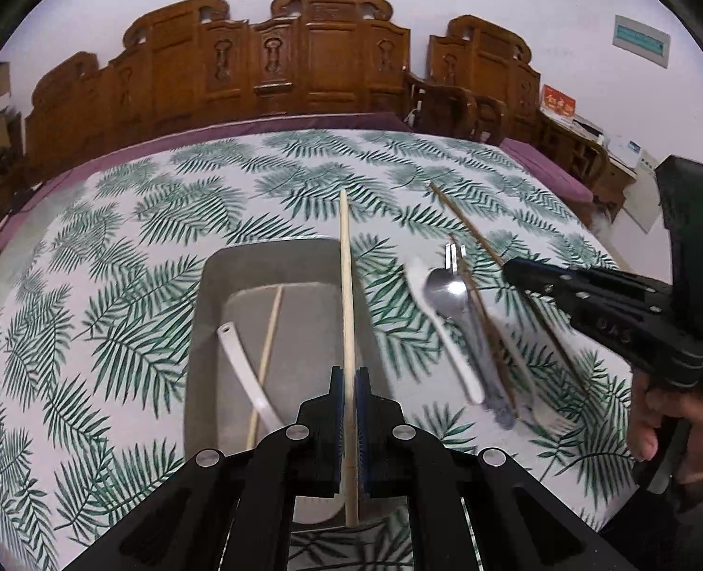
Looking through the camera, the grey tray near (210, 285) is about 0.214 m away.
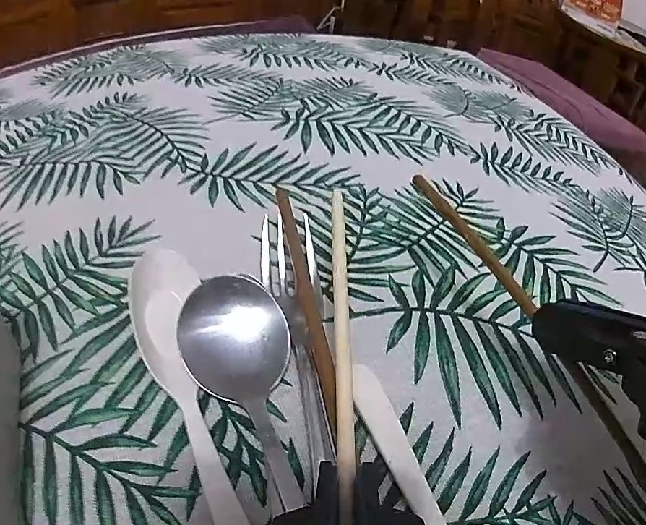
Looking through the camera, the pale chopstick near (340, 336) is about 0.158 m away.
